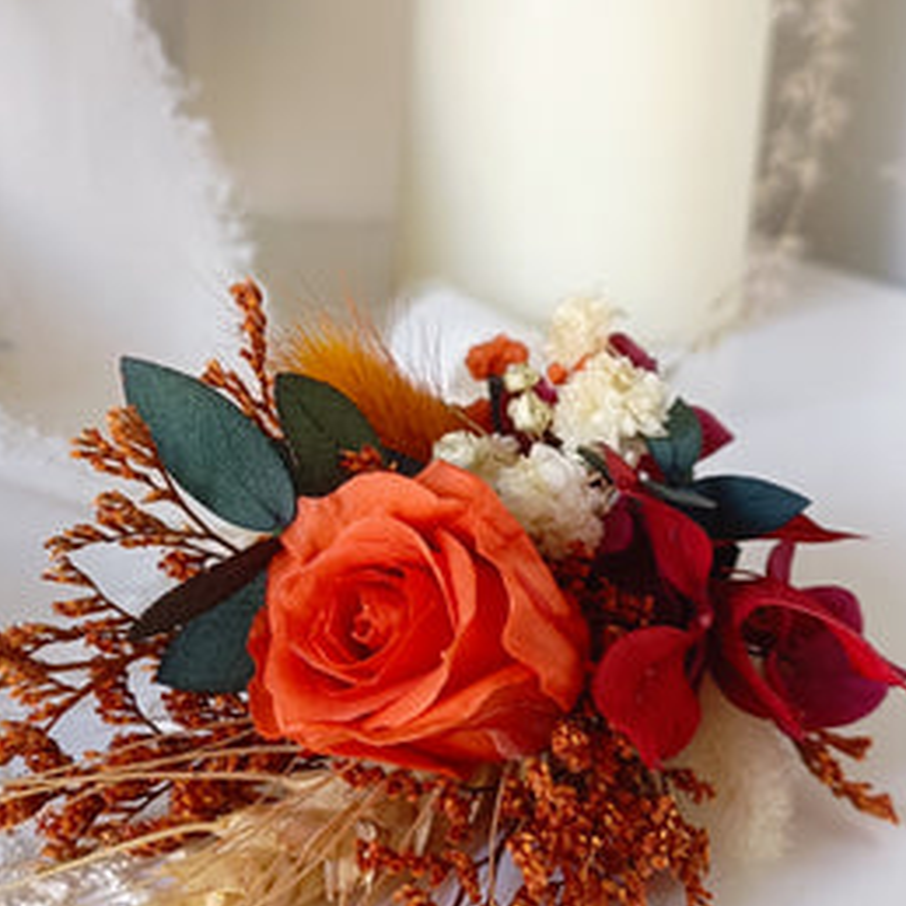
How much jaw opening does the white dried flower at (743, 785) require (centimetres)?

1.4

need width of the orange rose
Report lengths in centimetres.

3.5

Find the real distance, not the image one, between the orange pampas plume at (372, 383) and the short candle at (592, 15). Report lengths in centimetres.

20.3

depth from camera for the white dried flower at (743, 785)
Report lengths in centimetres.

39.6

What's the depth to the orange pampas plume at (372, 383) (centimetres)?

41.5

